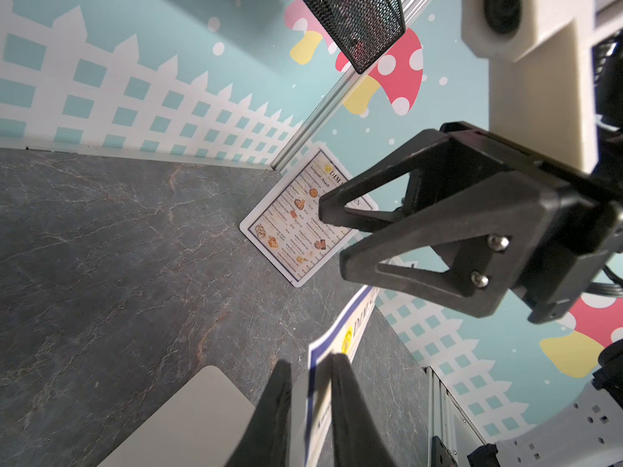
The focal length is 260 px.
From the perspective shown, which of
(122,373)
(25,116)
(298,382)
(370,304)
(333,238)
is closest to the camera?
(298,382)

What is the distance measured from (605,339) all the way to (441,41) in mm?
749

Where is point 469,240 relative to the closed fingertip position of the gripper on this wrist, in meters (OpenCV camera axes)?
(0.075, -0.045, 0.026)

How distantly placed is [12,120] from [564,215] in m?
0.524

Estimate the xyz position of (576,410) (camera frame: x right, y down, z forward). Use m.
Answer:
(0.333, 0.208, 0.338)

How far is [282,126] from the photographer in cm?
71.9

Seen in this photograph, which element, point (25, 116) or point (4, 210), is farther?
point (25, 116)

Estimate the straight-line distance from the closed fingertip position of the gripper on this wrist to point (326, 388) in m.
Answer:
0.009

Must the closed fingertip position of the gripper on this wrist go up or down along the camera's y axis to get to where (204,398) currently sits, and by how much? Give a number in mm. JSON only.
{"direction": "down", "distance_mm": 121}

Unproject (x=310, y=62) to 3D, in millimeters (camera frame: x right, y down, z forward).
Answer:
(-1, -368, 591)

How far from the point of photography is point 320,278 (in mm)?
623

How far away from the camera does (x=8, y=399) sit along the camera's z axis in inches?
7.62

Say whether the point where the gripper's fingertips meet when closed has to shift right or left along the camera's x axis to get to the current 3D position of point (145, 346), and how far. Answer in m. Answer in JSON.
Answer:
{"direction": "left", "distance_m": 0.176}

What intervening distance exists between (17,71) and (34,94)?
29 millimetres

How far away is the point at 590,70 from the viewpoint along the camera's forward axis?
3.67 inches

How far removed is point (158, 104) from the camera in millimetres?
425

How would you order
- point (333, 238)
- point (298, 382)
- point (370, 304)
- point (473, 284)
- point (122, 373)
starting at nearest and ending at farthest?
point (298, 382)
point (473, 284)
point (370, 304)
point (122, 373)
point (333, 238)

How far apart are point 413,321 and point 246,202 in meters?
0.562

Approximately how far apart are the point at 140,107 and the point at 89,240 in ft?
0.741

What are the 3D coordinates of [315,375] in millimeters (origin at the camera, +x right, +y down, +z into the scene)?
(1, 44, 88)

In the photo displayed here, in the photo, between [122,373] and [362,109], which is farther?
[362,109]

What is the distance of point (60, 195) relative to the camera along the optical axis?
0.301 metres

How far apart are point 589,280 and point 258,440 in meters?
0.145

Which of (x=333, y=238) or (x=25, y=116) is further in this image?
(x=333, y=238)

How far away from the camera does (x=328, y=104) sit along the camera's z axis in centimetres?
75.4

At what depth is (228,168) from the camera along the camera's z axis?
61.2 centimetres

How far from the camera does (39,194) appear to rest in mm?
286
